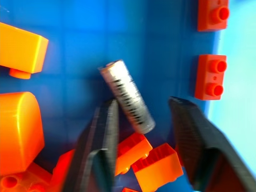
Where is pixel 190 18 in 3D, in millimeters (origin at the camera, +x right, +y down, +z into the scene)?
(43, -51, 104)

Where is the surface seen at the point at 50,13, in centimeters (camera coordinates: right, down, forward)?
(-4.3, -4.7, 8.9)

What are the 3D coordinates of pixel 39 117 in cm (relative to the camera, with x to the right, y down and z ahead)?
(-5.4, 1.4, 9.8)

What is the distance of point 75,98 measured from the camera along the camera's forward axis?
0.101 meters

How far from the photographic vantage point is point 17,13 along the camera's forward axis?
8.6 cm

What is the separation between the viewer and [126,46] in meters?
0.101

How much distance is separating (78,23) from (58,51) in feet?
0.068

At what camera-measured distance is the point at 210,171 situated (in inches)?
2.46

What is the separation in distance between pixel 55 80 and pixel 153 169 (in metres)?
0.087

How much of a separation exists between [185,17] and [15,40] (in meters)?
0.100

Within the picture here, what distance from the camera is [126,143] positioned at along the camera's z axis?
107 mm

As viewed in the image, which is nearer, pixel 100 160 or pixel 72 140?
pixel 100 160

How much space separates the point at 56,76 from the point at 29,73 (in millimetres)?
15

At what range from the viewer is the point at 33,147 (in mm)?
89

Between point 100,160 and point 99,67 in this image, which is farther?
point 99,67

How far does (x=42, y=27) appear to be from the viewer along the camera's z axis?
0.090 m

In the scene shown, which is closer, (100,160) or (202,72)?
(100,160)

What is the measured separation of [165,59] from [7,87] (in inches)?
3.92

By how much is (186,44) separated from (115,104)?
64 millimetres

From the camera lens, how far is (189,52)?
0.109m

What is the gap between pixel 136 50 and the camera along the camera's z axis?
0.103 m
